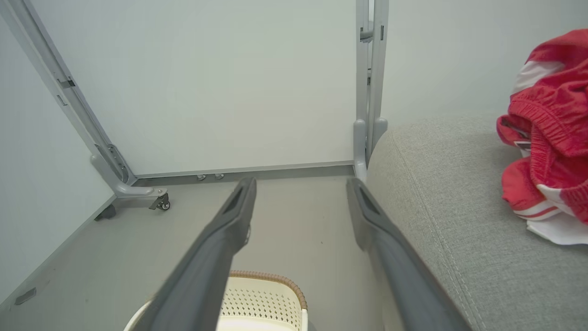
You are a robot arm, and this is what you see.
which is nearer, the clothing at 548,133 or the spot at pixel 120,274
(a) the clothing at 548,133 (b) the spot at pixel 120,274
a
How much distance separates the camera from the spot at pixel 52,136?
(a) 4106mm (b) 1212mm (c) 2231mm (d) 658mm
d
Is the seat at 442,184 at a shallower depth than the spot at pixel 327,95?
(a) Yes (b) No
a
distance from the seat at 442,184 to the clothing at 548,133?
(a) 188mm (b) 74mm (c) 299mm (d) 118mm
d
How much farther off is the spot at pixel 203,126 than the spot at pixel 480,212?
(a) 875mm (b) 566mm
b
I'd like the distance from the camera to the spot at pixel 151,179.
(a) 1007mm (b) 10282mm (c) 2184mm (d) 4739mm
a
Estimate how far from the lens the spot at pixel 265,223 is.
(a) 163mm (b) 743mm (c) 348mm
b
